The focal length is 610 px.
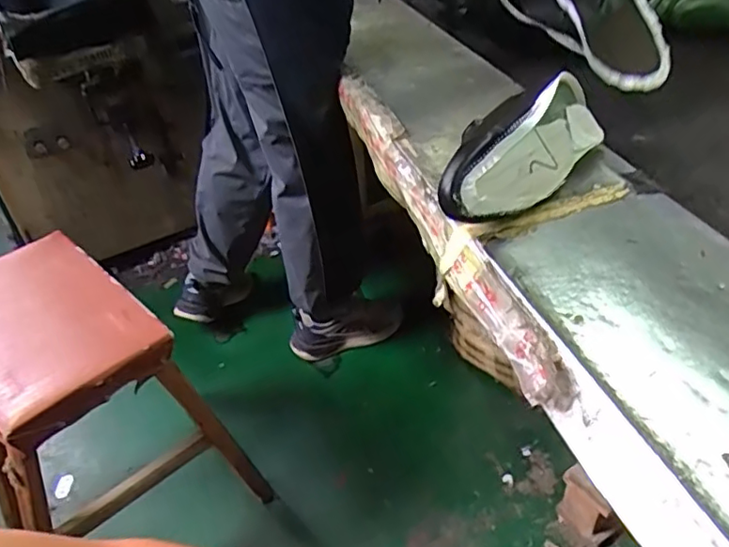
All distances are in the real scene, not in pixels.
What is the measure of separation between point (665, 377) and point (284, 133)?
79.1cm

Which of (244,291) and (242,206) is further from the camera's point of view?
(244,291)

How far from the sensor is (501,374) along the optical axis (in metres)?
1.35

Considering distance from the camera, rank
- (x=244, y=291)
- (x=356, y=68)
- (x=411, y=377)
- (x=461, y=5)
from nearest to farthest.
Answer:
1. (x=356, y=68)
2. (x=461, y=5)
3. (x=411, y=377)
4. (x=244, y=291)

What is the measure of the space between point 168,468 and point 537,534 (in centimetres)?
65.3

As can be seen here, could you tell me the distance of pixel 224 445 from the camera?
1030 millimetres

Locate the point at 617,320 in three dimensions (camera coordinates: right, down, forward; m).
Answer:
(0.222, 0.042, 0.536)

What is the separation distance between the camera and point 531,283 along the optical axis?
576 millimetres

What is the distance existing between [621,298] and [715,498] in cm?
19.8

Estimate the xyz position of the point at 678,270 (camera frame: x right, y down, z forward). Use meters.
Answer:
(0.291, -0.003, 0.568)

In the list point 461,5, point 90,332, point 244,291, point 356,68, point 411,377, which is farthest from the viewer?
point 244,291

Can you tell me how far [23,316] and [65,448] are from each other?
0.49 metres

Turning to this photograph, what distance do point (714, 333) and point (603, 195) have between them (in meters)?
0.22

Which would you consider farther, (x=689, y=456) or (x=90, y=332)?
(x=90, y=332)

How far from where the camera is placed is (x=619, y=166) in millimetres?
759

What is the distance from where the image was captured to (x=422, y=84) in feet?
3.30

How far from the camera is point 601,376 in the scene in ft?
1.59

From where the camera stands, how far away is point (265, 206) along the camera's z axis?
138.8cm

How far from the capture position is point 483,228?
63.4cm

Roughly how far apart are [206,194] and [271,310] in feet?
1.20

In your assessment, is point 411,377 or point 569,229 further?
point 411,377

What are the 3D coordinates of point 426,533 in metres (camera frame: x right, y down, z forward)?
(0.114, 0.472, 1.112)

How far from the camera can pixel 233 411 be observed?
4.424 feet
